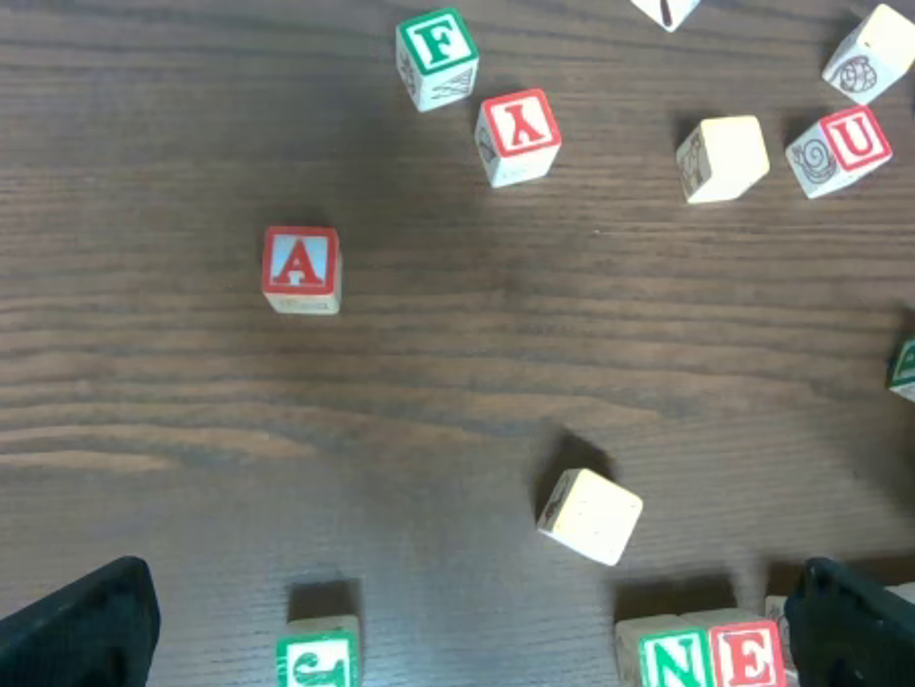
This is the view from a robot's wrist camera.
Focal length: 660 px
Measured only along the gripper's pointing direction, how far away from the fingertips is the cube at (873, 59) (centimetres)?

29.9 centimeters

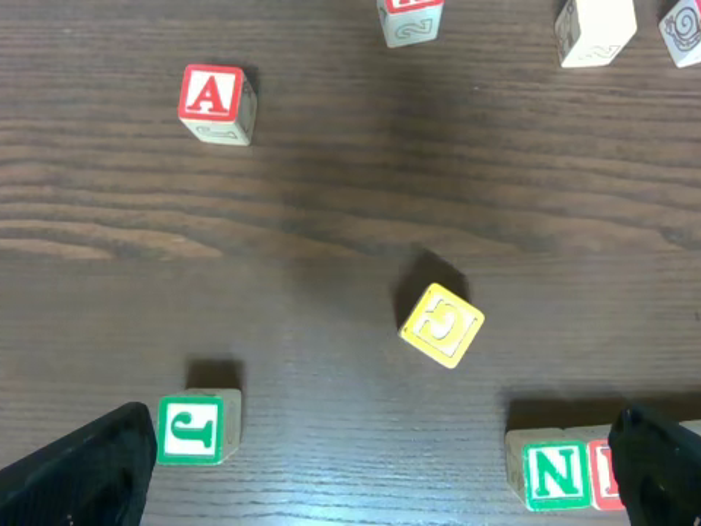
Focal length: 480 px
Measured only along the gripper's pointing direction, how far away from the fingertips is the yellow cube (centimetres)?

11.6 centimeters

